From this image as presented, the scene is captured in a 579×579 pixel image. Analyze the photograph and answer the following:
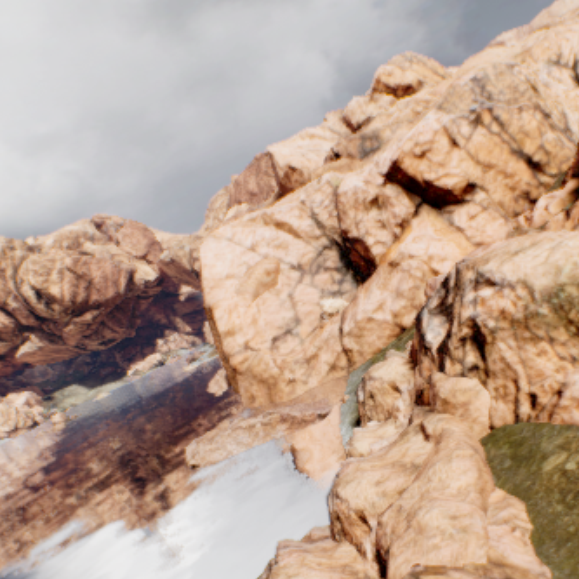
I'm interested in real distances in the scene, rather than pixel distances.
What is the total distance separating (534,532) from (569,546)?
165 cm

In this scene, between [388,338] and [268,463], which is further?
[388,338]

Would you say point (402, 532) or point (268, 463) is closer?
point (402, 532)

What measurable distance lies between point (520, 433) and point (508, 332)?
178 inches

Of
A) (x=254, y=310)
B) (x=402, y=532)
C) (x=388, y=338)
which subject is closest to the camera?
(x=402, y=532)

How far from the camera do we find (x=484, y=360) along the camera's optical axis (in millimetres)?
25092

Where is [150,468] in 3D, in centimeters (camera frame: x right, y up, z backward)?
(-1352, -1772, -5418)

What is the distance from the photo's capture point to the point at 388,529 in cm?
1836

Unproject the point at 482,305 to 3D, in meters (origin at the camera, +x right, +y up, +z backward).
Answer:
(9.10, -0.77, -25.52)

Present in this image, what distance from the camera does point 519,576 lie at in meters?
14.1

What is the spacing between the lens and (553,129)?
62.7 meters

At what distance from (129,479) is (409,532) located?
140ft

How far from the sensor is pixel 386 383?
3356 centimetres

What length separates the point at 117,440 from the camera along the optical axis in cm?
7629

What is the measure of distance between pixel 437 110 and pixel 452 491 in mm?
54414

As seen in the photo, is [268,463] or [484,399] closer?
[484,399]

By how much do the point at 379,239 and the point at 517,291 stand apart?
3892 cm

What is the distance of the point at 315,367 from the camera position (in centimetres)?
5929

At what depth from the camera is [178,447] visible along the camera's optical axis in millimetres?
57523

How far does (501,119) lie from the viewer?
60.7m

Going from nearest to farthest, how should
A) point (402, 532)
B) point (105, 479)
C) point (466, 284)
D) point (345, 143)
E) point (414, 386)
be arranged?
1. point (402, 532)
2. point (466, 284)
3. point (414, 386)
4. point (105, 479)
5. point (345, 143)

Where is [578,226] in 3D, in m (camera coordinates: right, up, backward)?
(18.37, 3.90, -34.69)

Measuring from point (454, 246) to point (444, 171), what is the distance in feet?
28.0
